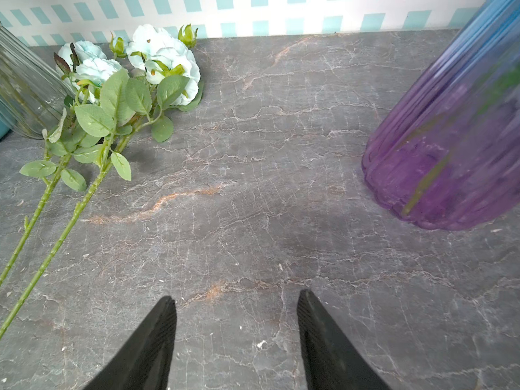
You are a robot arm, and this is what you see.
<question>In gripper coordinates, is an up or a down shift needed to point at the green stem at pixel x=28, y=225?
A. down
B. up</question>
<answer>A. down</answer>
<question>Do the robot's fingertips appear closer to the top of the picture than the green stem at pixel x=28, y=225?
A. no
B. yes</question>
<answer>A. no</answer>
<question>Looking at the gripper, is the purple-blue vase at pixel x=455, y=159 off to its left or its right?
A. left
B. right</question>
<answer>B. right</answer>
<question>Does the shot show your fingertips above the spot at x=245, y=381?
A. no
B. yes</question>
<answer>B. yes</answer>
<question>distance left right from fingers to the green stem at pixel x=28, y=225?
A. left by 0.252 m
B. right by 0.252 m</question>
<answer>A. left by 0.252 m</answer>
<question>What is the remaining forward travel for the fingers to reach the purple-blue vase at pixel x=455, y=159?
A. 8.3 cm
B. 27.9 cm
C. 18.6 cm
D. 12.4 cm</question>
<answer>A. 8.3 cm</answer>
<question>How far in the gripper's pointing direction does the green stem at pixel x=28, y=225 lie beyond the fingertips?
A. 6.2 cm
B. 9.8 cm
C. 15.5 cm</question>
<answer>C. 15.5 cm</answer>
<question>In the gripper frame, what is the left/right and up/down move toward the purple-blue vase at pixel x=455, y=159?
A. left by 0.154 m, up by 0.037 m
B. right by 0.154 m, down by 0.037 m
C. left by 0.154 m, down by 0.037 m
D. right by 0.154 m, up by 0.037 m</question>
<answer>D. right by 0.154 m, up by 0.037 m</answer>
